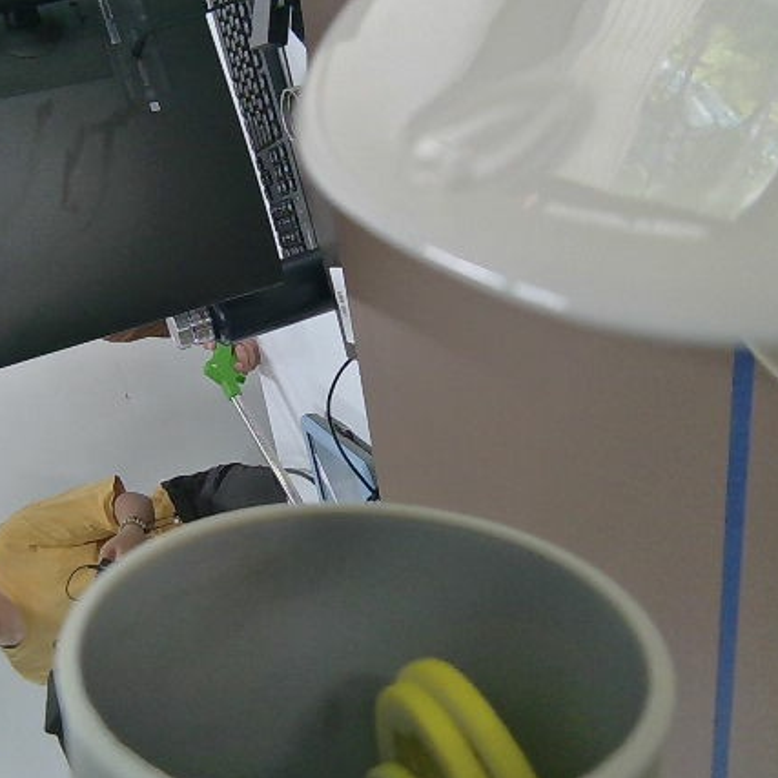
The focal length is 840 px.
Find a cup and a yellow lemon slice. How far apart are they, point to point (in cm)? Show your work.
Cup: pixel (226, 660), depth ≈ 14.8 cm
Yellow lemon slice: pixel (511, 769), depth ≈ 10.7 cm
Gap in the image plane ≈ 3.9 cm
Depth gap = 14.8 - 10.7 = 4.1 cm
Straight-line distance = sqrt(gap in the image plane^2 + depth gap^2) = sqrt(3.9^2 + 4.1^2) = 5.7 cm
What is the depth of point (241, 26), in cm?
86.8
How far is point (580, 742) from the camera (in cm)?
13.0
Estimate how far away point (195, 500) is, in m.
2.01
